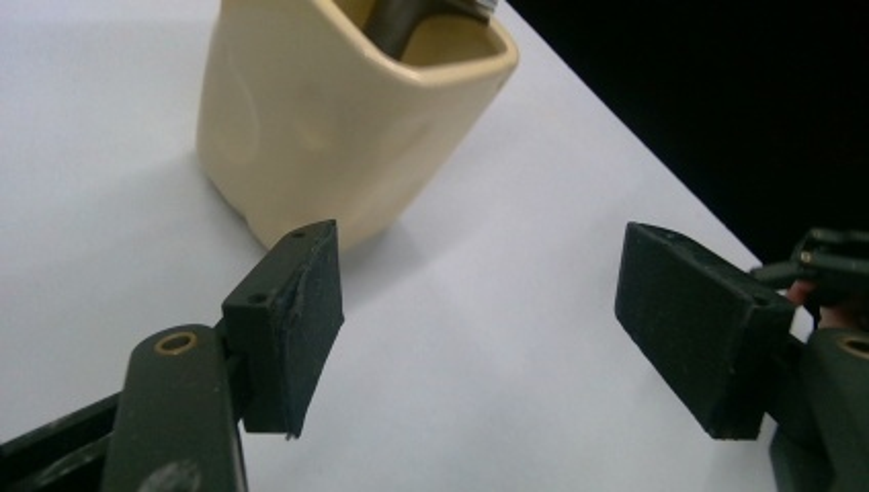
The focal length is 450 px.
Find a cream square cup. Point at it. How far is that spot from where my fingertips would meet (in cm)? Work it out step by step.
Where the fingertips would meet: pixel (474, 254), depth ~ 11.2 cm
Cream square cup: pixel (337, 124), depth ~ 13.4 cm
Forward = object depth - fingertip depth = 13.4 - 11.2 = 2.2 cm
Right of the fingertips ~ -3.9 cm
Down from the fingertips ~ -3.9 cm
Distance = sqrt(forward**2 + right**2 + down**2) = sqrt(2.2**2 + (-3.9)**2 + (-3.9)**2) = 5.9 cm
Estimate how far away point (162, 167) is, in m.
0.20
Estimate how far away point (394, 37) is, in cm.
17.5
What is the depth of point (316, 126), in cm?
13.8
